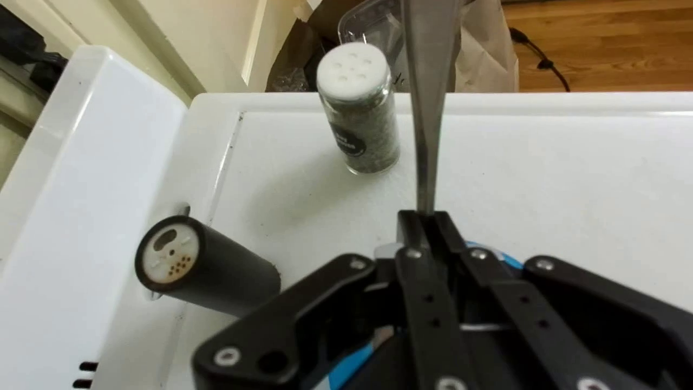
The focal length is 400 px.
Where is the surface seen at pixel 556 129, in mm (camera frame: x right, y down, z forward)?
(146, -47, 279)

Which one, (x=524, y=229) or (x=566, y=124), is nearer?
(x=524, y=229)

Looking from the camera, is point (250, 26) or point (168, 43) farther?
point (250, 26)

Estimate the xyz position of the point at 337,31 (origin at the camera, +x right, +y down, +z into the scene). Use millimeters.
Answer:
(-17, -234, 563)

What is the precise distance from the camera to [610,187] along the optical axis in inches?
10.05

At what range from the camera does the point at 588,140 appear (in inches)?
10.66

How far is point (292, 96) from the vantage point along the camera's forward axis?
33.2 centimetres

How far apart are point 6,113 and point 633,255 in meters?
0.433

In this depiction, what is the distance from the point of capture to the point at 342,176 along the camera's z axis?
29.4 centimetres

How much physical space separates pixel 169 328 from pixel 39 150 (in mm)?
149

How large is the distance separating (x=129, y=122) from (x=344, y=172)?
0.571 feet

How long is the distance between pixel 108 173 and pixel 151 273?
0.147 m

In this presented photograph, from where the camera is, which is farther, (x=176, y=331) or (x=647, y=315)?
(x=176, y=331)

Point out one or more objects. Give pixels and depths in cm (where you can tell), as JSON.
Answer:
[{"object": "white-capped jar", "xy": [373, 137], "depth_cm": 24.4}, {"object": "spoon", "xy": [429, 76]}]

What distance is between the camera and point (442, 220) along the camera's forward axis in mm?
157

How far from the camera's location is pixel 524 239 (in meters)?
0.252

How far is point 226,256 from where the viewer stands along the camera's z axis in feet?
0.668

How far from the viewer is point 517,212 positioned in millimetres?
259
